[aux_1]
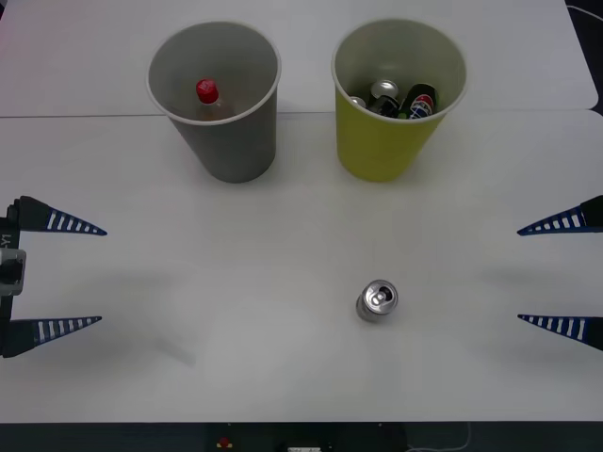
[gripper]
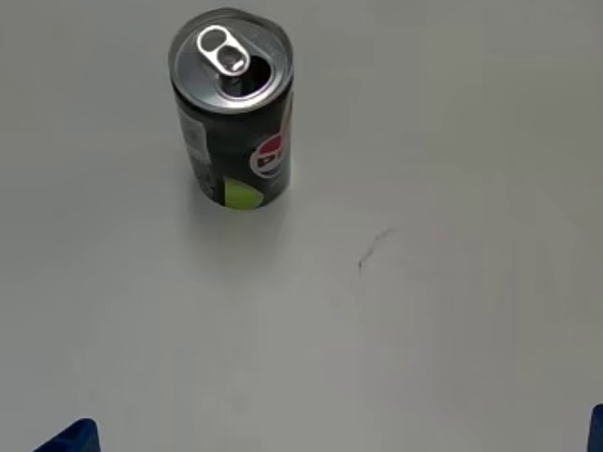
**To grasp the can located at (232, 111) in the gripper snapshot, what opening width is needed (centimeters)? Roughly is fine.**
5

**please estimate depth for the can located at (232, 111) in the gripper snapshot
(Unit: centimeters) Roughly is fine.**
27

